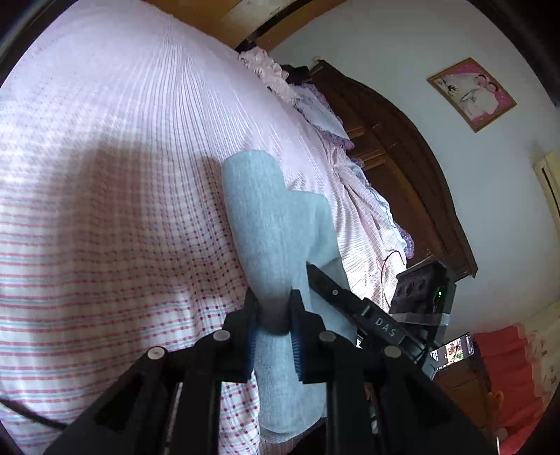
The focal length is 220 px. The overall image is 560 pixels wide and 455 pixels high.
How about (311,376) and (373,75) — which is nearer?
(311,376)

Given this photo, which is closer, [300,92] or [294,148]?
[294,148]

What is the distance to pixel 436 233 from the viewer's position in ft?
3.205

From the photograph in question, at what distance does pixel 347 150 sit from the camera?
1217 millimetres

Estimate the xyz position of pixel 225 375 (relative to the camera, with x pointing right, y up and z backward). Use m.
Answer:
(-0.018, -0.053, -0.068)

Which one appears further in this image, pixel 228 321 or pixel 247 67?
pixel 247 67

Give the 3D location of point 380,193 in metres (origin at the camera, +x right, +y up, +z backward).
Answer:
(0.652, 0.264, -1.144)

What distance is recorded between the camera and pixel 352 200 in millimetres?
797

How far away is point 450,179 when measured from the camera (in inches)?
37.60

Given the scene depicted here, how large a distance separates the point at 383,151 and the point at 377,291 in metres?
1.022

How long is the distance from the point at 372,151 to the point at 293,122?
0.708 m

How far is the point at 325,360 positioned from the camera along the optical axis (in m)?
0.075

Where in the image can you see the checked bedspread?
[105, 228]

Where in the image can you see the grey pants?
(280, 224)

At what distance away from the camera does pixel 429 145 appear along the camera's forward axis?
102.0cm

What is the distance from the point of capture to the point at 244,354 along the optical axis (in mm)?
78

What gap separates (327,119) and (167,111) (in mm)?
1207

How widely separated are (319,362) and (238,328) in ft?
0.133

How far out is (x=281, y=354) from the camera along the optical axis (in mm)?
130
